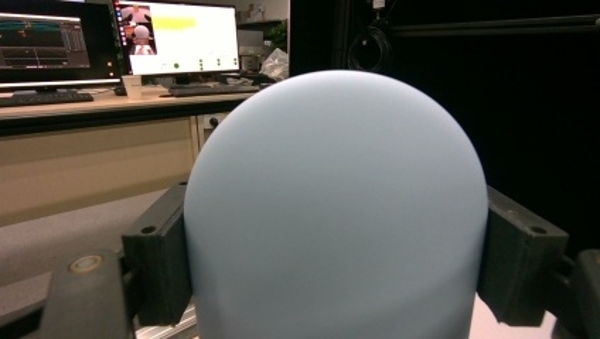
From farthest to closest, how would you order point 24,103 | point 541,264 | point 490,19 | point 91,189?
point 91,189 > point 24,103 > point 490,19 > point 541,264

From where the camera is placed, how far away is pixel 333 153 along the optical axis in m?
0.069

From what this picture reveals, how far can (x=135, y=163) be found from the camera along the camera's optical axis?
1.388m

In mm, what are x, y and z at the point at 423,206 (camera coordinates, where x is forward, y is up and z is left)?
(69, -8, -28)

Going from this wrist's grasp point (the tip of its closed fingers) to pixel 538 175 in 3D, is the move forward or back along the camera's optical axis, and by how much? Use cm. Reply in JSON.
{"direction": "forward", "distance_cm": 74.4}

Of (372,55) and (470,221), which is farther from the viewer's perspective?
(372,55)

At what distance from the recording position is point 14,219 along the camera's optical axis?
3.858ft

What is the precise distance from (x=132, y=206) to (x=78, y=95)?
0.904 m

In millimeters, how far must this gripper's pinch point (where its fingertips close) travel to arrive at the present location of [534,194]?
1009

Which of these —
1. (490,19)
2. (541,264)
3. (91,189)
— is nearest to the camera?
(541,264)

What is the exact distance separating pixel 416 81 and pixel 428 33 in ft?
0.523

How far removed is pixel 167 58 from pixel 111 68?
0.907 ft

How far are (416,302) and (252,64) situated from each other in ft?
18.290

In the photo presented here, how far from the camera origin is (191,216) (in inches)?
3.02

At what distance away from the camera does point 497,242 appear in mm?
76

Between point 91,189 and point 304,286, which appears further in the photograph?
point 91,189

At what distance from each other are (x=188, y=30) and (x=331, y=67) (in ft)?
2.910

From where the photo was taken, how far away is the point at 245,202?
0.070 metres

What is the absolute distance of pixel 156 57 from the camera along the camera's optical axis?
1.602 m

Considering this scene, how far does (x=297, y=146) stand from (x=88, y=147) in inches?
57.89

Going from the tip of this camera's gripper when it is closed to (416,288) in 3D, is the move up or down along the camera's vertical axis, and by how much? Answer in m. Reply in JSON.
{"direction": "down", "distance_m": 0.019}

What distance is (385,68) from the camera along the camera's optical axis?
3.753 ft

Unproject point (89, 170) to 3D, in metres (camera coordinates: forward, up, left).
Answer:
(1.284, -0.001, 0.886)

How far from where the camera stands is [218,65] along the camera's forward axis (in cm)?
182.4

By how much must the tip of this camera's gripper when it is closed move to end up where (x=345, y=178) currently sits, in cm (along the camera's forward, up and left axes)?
(-4.5, 0.5, -0.1)

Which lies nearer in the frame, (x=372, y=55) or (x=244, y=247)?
(x=244, y=247)

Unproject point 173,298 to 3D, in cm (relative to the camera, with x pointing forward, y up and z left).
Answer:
(7.4, -3.1, 3.1)
